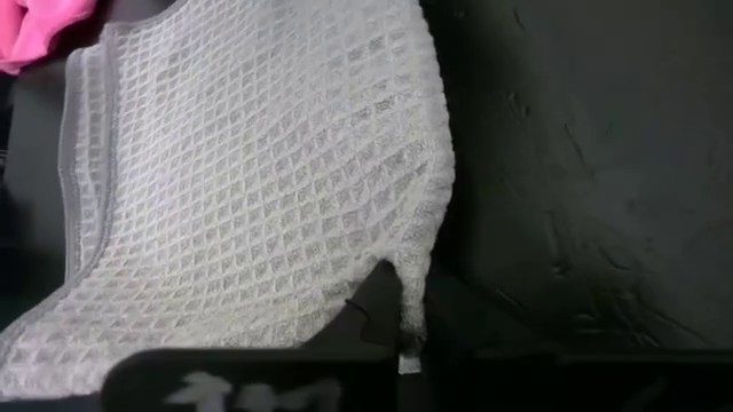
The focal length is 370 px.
[request] Depth reading at the spot at (446, 287), in cm? Number only.
[reply] 8.2
[request] What's the camera depth reading for the spot at (204, 161), in cm? Number only.
[reply] 16.9
[request] Give the depth of the spot at (597, 345) relative to the camera. (in cm) Number only.
[reply] 8.7
[request] Which is nearest the camera out of the spot at (703, 104) and the spot at (68, 132)?
[reply] spot at (703, 104)
[request] Depth check: which is nearer the camera, the spot at (9, 235) or the spot at (714, 152)?
[reply] spot at (714, 152)
[request] What is the distance between the spot at (9, 235) and the spot at (446, 287), measured point to point, in cm? Number only.
[reply] 29.0
